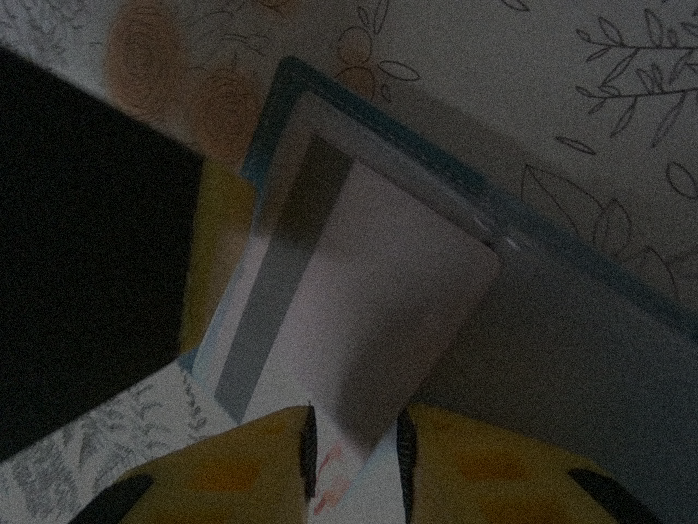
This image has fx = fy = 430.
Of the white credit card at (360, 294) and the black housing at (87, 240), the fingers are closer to the white credit card.
